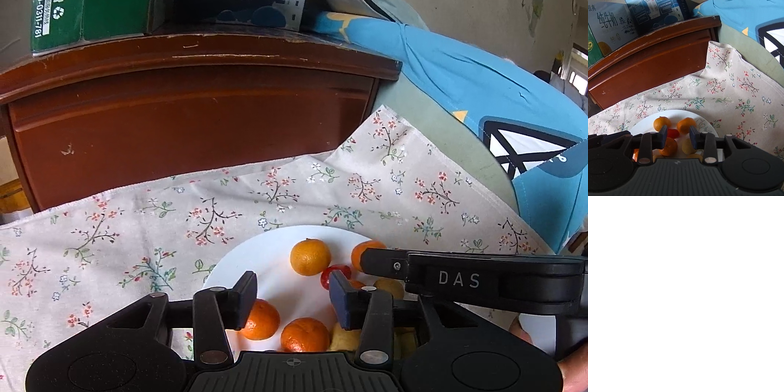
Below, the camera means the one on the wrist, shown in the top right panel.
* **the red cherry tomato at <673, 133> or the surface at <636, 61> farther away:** surface at <636, 61>
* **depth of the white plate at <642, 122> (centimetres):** 23.8
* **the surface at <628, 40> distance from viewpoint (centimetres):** 36.1
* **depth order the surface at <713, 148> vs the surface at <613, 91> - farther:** surface at <613, 91>
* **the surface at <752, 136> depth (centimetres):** 16.5
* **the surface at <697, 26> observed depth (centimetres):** 22.9
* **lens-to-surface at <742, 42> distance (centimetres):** 17.7
